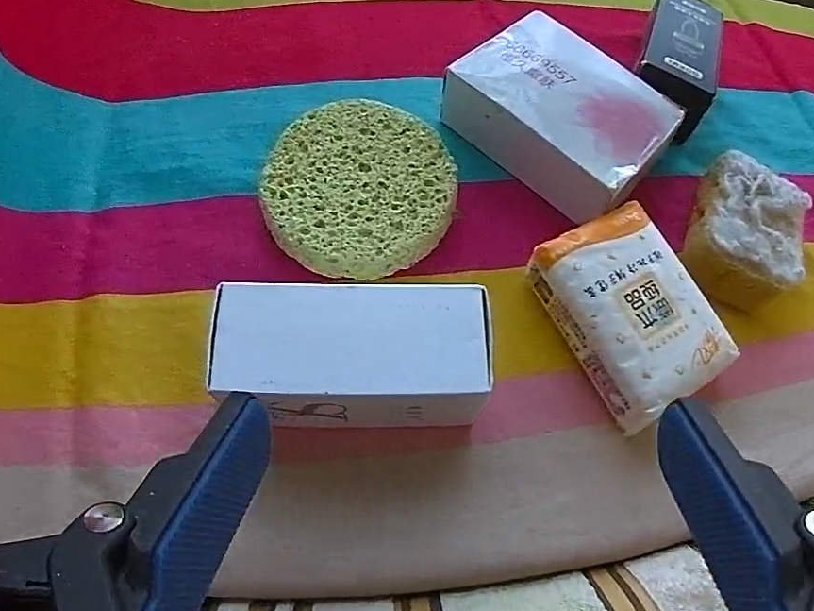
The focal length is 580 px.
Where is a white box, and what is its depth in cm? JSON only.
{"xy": [350, 364], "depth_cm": 16.1}
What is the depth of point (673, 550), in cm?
18.3
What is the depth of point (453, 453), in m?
0.191
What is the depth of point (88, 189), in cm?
21.9
